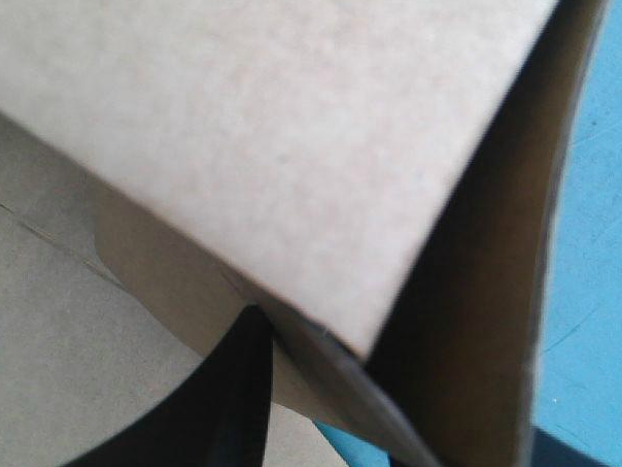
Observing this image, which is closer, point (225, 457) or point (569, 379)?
point (225, 457)

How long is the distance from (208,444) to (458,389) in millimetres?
40

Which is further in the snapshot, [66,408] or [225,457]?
[66,408]

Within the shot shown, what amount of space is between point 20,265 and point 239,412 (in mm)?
196

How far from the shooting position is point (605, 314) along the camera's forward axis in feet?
0.820

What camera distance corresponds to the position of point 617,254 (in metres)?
0.254

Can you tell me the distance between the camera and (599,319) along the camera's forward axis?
249 mm

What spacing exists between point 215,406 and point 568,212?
23.1cm

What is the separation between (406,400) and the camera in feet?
0.297

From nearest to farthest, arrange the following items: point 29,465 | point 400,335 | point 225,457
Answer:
point 225,457, point 400,335, point 29,465

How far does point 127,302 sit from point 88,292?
0.018m

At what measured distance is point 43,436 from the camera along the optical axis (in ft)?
0.736

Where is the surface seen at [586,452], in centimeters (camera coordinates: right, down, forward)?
(12.7, 10.1, 24.1)

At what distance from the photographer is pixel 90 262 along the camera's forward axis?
23.7 cm

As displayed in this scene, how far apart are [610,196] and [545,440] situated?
22.9 centimetres

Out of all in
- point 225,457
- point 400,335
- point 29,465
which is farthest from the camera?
point 29,465

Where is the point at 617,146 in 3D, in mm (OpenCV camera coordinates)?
(159, -45, 262)

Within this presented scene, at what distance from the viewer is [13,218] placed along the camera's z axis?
237 mm

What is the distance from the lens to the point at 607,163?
261 mm

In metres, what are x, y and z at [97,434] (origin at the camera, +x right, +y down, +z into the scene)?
(-0.091, 0.086, 0.225)

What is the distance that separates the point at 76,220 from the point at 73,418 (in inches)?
3.41

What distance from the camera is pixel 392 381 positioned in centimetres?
9.9

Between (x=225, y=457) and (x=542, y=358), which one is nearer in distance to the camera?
(x=225, y=457)
